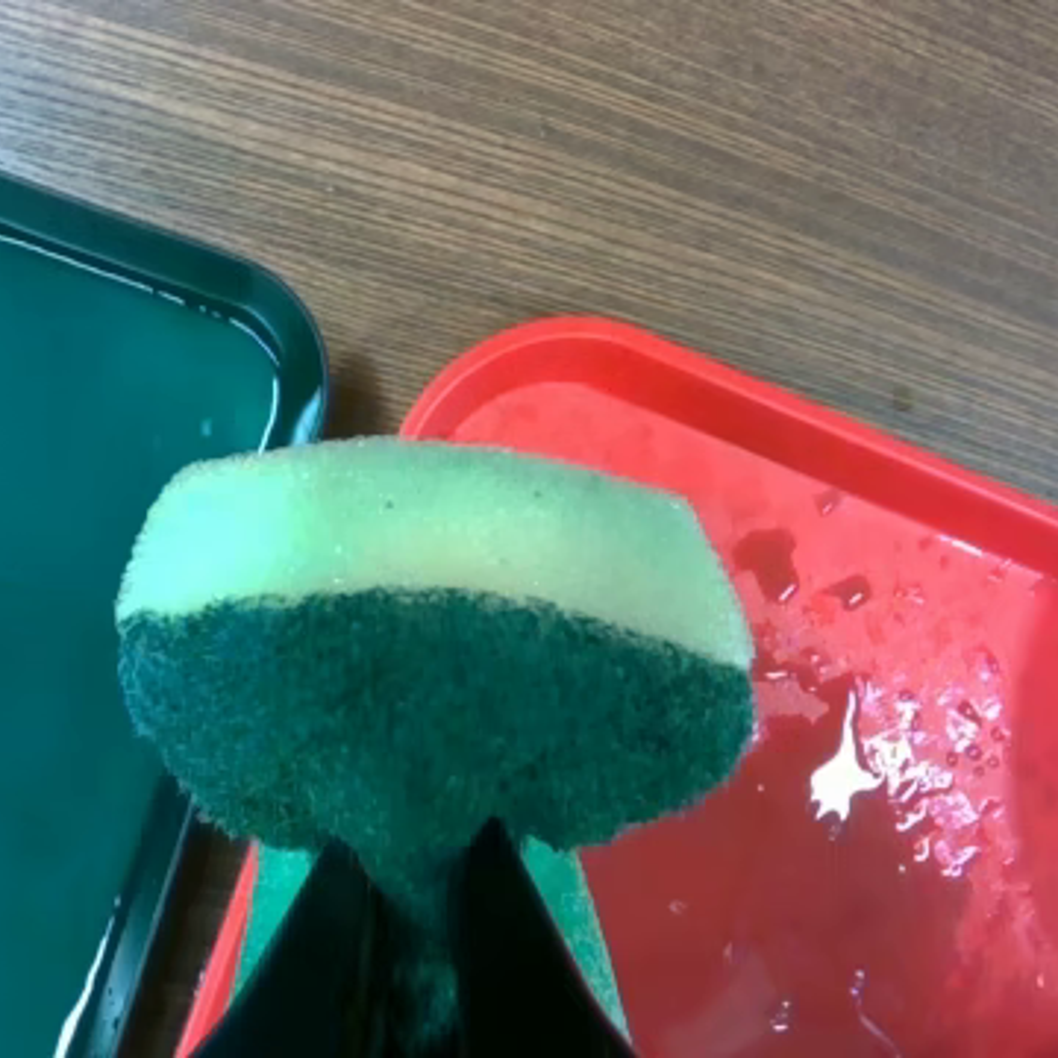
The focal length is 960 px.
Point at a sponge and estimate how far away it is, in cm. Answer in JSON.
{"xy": [439, 650], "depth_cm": 8.1}
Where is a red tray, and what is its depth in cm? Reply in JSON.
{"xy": [865, 912], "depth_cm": 27.4}
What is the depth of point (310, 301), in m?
0.24
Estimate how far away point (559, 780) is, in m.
0.09
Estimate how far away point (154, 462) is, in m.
0.23
